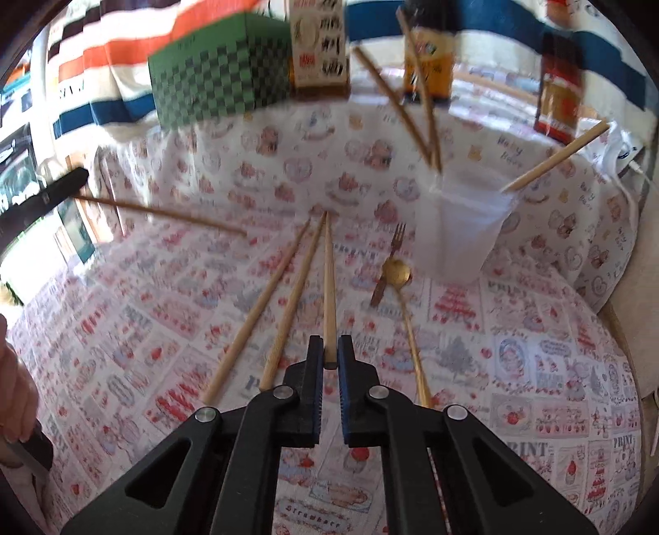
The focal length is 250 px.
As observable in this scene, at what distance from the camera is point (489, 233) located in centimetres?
18.0

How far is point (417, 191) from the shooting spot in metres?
0.266

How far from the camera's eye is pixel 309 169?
0.921ft

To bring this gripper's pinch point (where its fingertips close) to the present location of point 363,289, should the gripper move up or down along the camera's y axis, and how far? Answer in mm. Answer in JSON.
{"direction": "up", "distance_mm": 26}

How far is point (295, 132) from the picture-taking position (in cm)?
25.4

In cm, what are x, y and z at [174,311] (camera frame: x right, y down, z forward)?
(-14.7, 3.2, 20.7)

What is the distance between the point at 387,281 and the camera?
0.227 meters

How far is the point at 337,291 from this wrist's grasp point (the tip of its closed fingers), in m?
0.098

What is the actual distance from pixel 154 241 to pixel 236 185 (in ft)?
0.484

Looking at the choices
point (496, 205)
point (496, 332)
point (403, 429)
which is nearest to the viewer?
point (403, 429)

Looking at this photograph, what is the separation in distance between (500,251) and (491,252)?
0.015 meters

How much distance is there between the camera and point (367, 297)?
0.218 m

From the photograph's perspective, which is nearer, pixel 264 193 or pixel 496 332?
pixel 496 332

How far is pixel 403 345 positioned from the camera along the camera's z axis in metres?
0.180

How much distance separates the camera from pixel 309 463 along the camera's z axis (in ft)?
0.389

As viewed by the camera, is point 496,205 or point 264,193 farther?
point 264,193

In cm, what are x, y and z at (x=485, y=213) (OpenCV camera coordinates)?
(11.9, -4.9, 16.2)

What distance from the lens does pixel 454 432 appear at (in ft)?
0.186

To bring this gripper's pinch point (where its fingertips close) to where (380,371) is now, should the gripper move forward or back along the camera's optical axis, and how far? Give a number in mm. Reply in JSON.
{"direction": "forward", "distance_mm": 36}

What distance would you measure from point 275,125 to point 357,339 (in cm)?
24.8

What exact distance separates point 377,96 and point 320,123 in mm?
110

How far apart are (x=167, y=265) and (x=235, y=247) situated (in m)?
0.091

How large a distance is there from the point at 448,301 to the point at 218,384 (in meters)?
0.203

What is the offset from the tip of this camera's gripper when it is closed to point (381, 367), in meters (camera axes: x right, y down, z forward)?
(0.035, 0.027, 0.039)

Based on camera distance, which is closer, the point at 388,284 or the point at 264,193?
the point at 388,284

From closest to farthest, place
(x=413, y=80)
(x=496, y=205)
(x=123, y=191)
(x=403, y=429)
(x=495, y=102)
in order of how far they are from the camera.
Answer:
1. (x=403, y=429)
2. (x=496, y=205)
3. (x=413, y=80)
4. (x=495, y=102)
5. (x=123, y=191)

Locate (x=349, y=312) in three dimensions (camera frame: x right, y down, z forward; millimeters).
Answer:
(16, 29, 205)
